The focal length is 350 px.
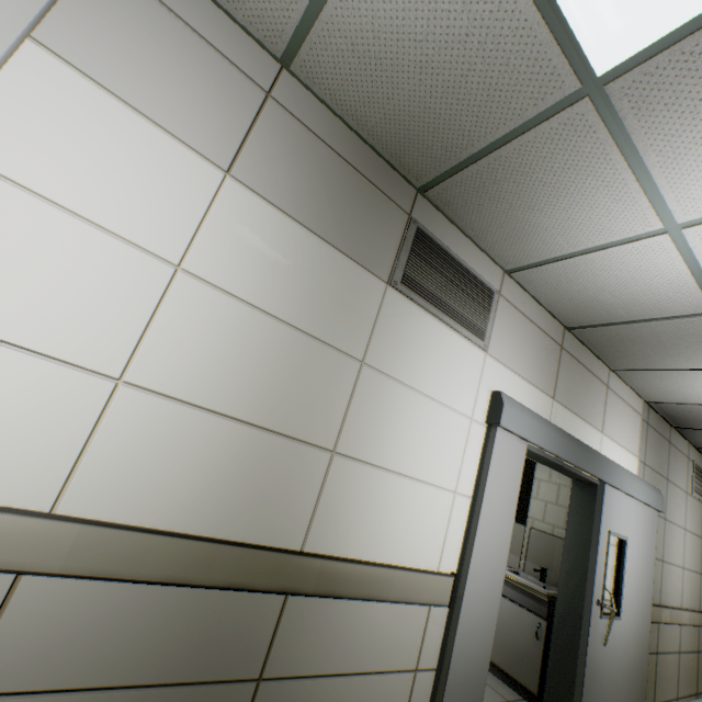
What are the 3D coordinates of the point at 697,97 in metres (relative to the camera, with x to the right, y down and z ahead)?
(1.33, -0.98, 1.35)

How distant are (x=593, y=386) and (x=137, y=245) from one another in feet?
13.0

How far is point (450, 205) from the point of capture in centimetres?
227

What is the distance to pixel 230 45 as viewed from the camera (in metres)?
1.63

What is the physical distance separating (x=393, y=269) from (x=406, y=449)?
1.08 meters

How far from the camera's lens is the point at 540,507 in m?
4.44

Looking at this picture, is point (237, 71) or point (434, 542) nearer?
point (237, 71)

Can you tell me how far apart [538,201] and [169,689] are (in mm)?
2873

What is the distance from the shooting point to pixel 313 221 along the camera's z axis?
1.82 meters

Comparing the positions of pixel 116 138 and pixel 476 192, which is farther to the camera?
pixel 476 192

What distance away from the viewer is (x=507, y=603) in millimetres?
3777

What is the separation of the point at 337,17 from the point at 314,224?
0.84 m

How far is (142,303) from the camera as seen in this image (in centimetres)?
137

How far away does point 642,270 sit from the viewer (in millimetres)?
2268

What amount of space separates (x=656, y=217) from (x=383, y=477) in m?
2.04

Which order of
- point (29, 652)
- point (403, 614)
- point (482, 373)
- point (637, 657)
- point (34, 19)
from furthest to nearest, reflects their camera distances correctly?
point (637, 657)
point (482, 373)
point (403, 614)
point (34, 19)
point (29, 652)

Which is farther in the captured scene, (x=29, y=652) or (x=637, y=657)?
(x=637, y=657)

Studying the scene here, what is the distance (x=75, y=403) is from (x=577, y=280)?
3013 millimetres

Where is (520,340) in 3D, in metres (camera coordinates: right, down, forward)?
(1.36, -0.08, 2.82)

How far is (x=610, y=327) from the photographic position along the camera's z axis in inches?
117

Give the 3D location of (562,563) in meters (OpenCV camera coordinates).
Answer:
(2.01, 2.02, 3.34)

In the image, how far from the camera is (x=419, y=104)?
1718mm

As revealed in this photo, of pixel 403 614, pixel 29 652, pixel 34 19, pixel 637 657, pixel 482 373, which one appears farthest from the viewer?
pixel 637 657
